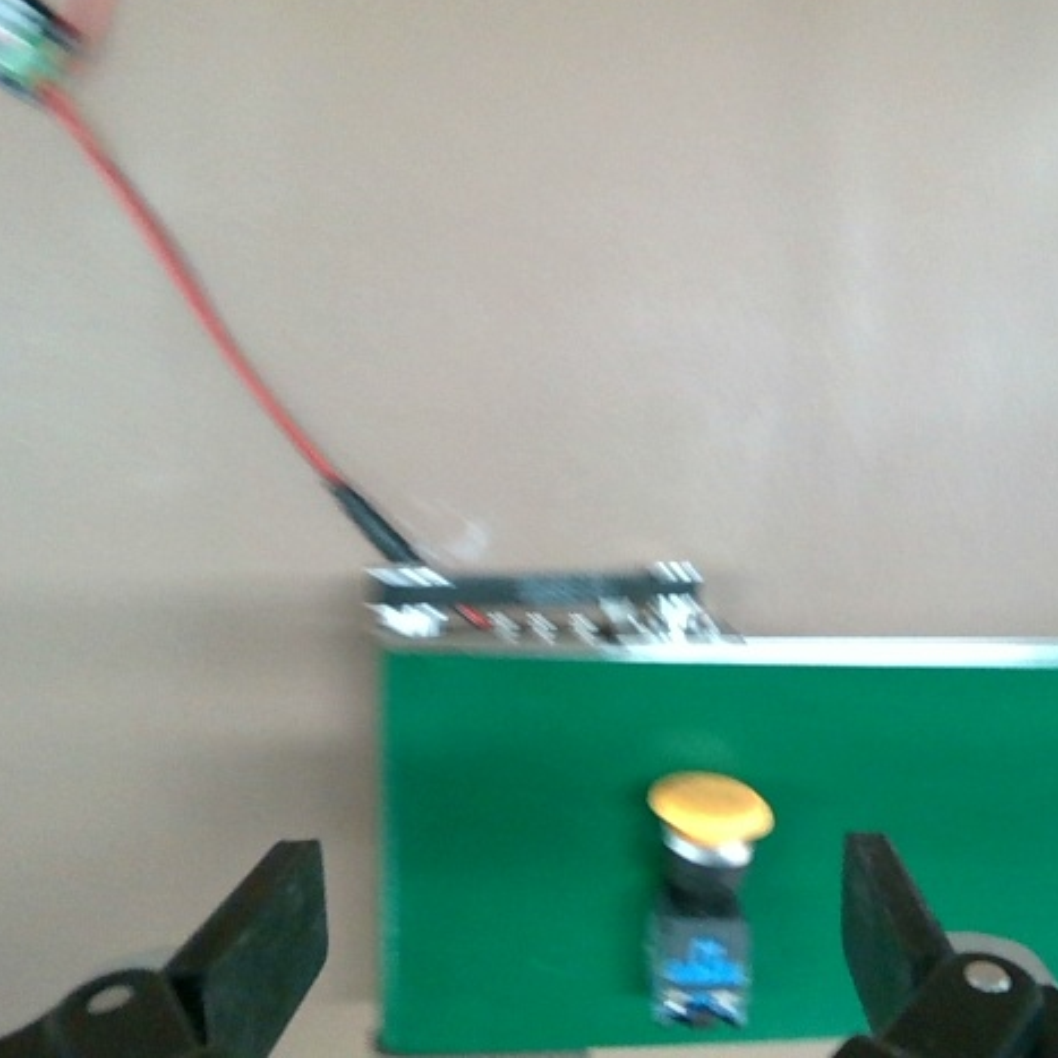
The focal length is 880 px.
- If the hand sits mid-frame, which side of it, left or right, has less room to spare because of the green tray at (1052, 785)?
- Right.
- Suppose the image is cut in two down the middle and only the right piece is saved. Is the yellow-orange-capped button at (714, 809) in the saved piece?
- Yes.
